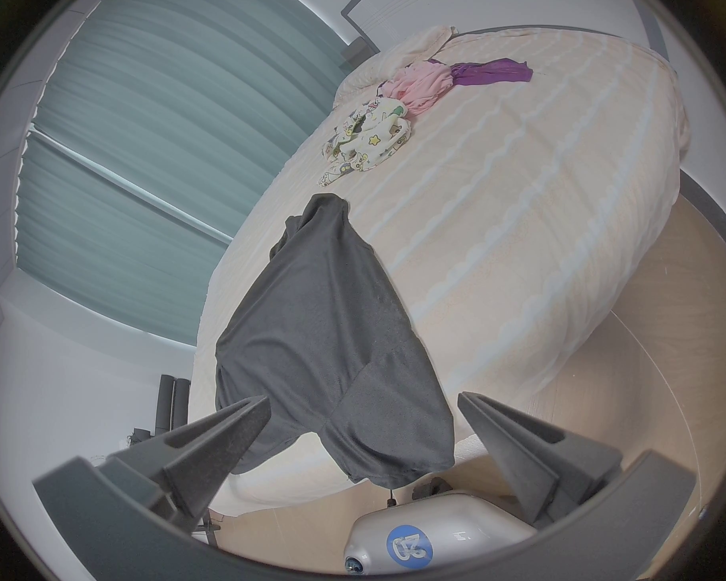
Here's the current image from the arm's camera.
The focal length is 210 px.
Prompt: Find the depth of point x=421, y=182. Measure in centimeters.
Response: About 29.0 cm from the camera.

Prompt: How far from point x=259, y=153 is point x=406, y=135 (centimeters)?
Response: Roughly 144.3 cm in a straight line.

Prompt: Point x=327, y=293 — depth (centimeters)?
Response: Roughly 31.8 cm from the viewpoint.

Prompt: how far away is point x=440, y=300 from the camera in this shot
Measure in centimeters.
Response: Point x=440, y=300 sits about 20.4 cm away.

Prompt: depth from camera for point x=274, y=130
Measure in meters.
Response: Roughly 1.202 m.

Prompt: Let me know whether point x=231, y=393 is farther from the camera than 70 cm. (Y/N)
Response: N

